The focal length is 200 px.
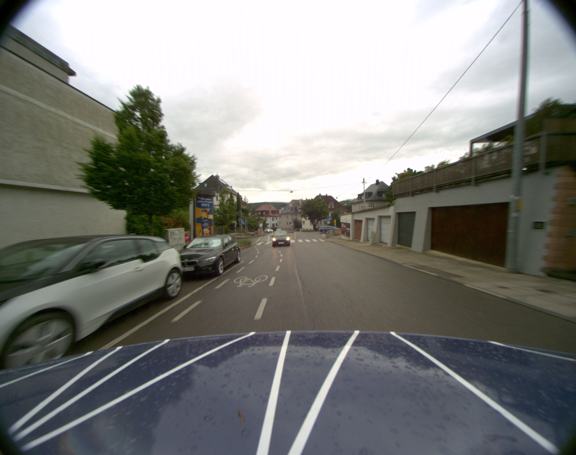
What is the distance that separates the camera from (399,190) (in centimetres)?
1345

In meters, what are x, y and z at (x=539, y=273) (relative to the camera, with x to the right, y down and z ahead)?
(6.96, 1.20, 5.61)

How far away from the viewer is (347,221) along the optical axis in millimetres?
26624

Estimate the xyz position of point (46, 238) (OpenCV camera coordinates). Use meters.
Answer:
(-8.97, 0.32, 7.46)

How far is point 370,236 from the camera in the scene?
17.4m

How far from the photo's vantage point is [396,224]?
14.0 metres

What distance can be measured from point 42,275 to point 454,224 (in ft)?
42.9

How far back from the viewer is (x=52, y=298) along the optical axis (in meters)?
2.48

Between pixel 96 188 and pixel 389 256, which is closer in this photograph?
pixel 96 188

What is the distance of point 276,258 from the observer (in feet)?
37.8

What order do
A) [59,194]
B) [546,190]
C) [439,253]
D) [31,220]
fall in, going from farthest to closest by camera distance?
1. [439,253]
2. [59,194]
3. [31,220]
4. [546,190]

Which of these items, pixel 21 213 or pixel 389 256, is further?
pixel 389 256

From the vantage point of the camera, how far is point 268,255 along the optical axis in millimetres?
13280

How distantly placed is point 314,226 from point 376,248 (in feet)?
186

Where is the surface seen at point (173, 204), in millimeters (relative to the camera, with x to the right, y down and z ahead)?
(-4258, -913, 7415)

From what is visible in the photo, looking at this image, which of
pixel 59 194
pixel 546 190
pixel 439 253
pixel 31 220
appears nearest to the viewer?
pixel 546 190

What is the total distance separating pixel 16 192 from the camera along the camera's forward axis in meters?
6.68

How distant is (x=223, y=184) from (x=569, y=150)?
45.9 metres

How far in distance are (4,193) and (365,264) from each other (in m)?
13.0

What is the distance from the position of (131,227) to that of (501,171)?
1617 centimetres

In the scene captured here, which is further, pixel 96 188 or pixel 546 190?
pixel 96 188

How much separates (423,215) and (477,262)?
3587 millimetres

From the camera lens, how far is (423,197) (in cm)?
1111
